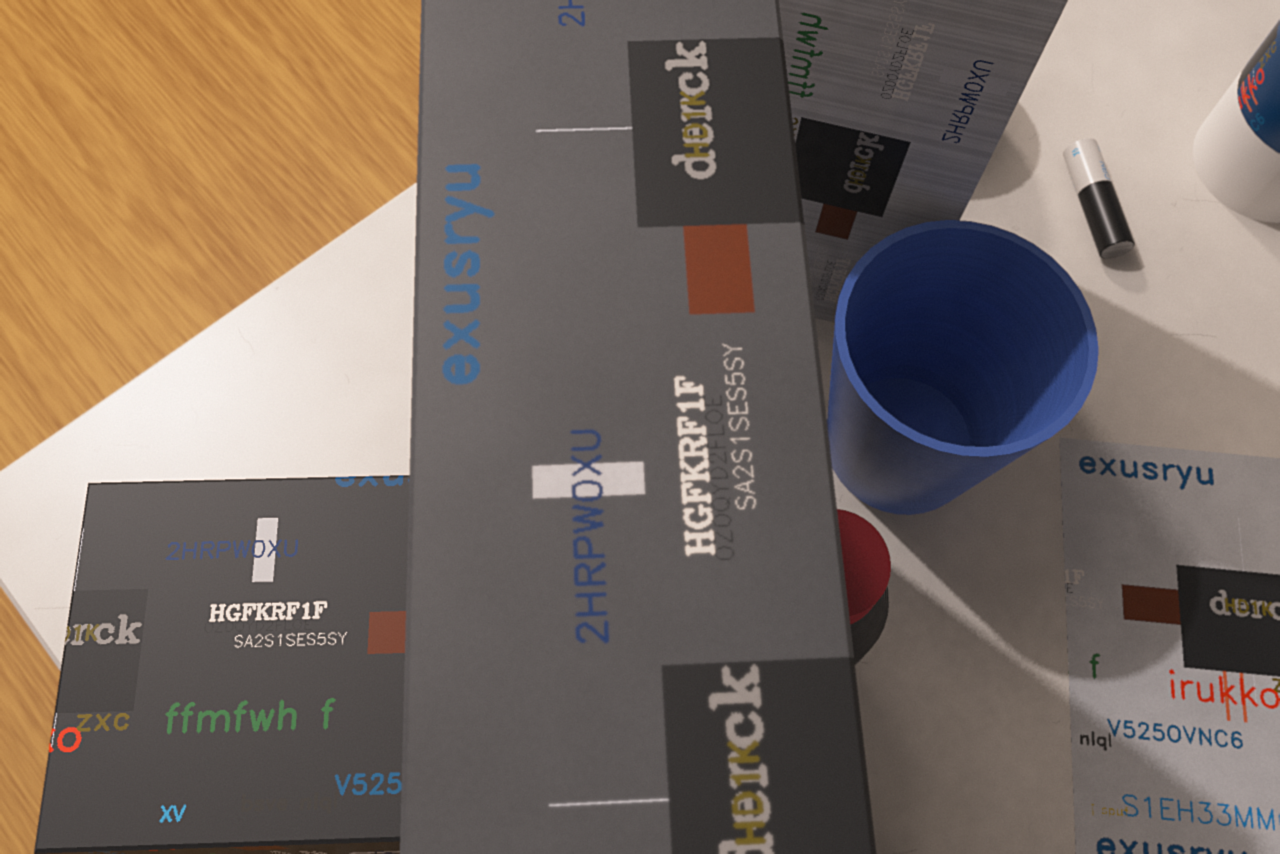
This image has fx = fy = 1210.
[request] what depth is the battery at (1098, 198) at
[millimeters] Digits only.
[reply] 494
[request] What's the distance to the cup at (952, 362) from the camera position (millimeters)? Digits only.
[reply] 453
[request] What depth would a depth sensor at the camera report for point (826, 348) (millimeters)? Digits only.
[reply] 481
